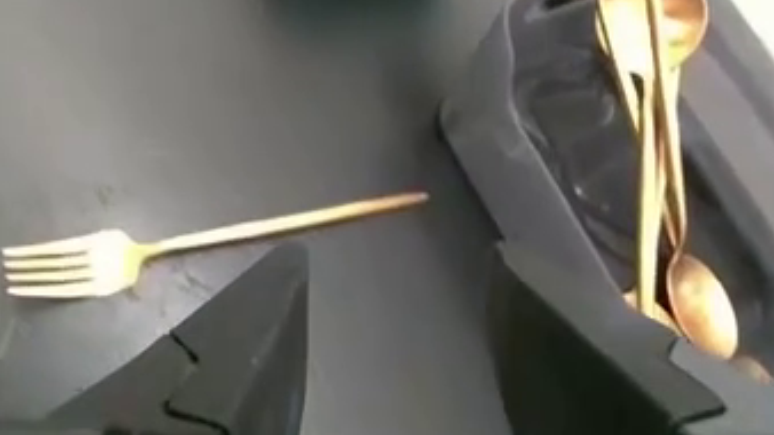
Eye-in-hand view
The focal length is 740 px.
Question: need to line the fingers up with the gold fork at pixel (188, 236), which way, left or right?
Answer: For the gold fork at pixel (188, 236), it's left.

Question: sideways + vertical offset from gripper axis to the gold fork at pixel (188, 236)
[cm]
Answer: It's 7.0 cm to the left and 8.7 cm down in the gripper's frame.

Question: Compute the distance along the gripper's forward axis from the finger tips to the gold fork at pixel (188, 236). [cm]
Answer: 17.8 cm.

